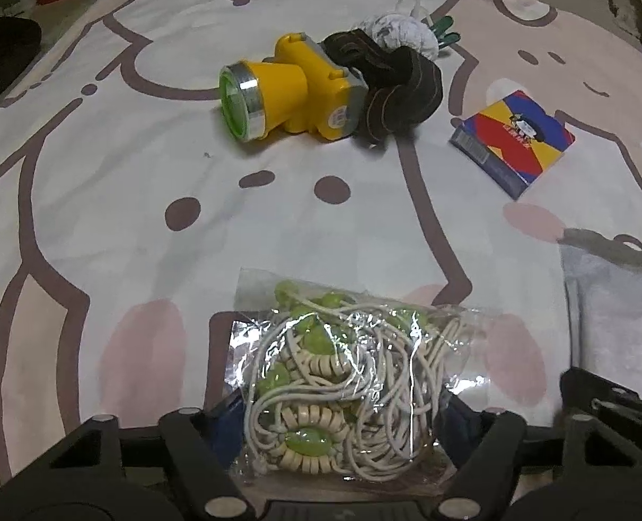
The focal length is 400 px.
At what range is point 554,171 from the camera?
0.802 feet

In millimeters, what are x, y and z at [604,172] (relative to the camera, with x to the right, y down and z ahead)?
(223, -77, 251)

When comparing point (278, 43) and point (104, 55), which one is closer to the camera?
point (278, 43)

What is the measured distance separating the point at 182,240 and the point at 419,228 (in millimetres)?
123

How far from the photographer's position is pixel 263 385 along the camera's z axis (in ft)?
0.42

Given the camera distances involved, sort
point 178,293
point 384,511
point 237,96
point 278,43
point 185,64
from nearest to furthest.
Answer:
point 384,511
point 178,293
point 237,96
point 278,43
point 185,64

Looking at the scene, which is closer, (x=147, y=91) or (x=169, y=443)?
(x=169, y=443)

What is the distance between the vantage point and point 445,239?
0.673 ft

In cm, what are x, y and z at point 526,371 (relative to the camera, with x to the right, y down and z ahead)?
(10.2, 5.4, 17.2)

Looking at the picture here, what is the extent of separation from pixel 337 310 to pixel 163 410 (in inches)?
3.36

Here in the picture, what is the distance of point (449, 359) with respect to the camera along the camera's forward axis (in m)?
0.14

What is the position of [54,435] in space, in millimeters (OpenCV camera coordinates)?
(-120, 73, 133)

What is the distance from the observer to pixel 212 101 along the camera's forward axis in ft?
0.80

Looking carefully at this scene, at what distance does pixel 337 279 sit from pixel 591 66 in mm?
402

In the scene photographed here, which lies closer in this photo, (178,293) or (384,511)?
(384,511)

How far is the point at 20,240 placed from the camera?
17.6cm

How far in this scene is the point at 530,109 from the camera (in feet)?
0.82

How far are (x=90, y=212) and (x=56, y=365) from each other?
8.6 centimetres

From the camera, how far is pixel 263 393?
0.13m

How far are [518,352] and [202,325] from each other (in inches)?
6.02

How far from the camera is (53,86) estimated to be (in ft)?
0.80

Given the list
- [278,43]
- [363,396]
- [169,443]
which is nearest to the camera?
[169,443]

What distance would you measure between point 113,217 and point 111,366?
8.2 cm
